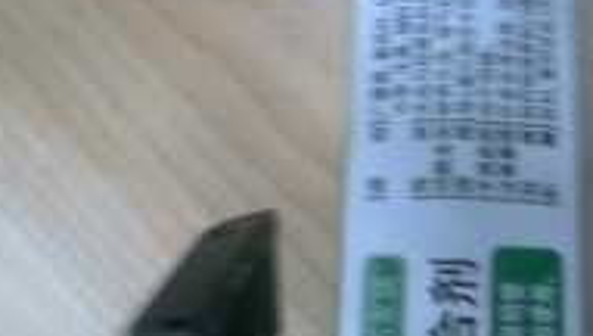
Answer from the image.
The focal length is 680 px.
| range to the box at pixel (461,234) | 72mm. |
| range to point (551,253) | 70mm. |
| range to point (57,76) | 194mm. |
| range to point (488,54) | 77mm. |
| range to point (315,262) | 167mm. |
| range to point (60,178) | 185mm. |
